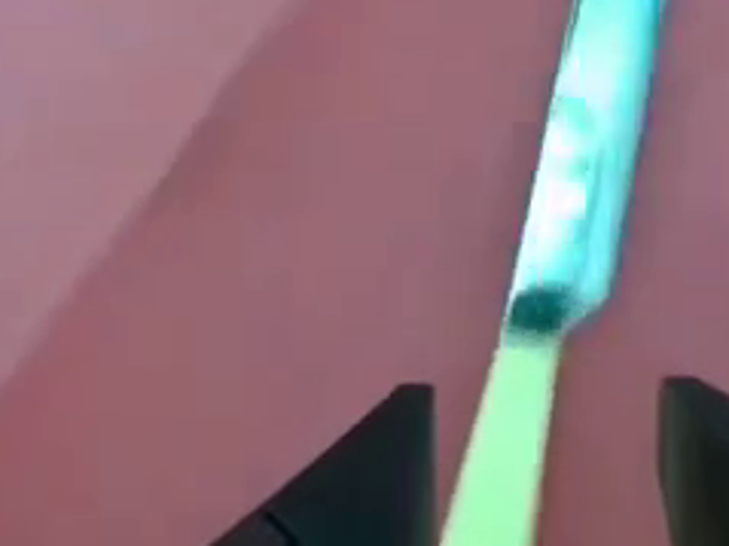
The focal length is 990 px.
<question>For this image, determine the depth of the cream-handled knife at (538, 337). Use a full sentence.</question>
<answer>Seen from the camera, the cream-handled knife at (538, 337) lies at a depth of 16.2 cm.</answer>
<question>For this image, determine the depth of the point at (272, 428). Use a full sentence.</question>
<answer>Seen from the camera, the point at (272, 428) lies at a depth of 17.2 cm.</answer>
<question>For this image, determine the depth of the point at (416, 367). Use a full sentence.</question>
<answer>Seen from the camera, the point at (416, 367) lies at a depth of 16.8 cm.</answer>
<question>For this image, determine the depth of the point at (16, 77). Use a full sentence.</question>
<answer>Seen from the camera, the point at (16, 77) lies at a depth of 18.8 cm.</answer>
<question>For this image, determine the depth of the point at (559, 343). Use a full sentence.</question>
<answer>Seen from the camera, the point at (559, 343) lies at a depth of 16.2 cm.</answer>
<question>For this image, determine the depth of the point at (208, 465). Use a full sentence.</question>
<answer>Seen from the camera, the point at (208, 465) lies at a depth of 17.4 cm.</answer>
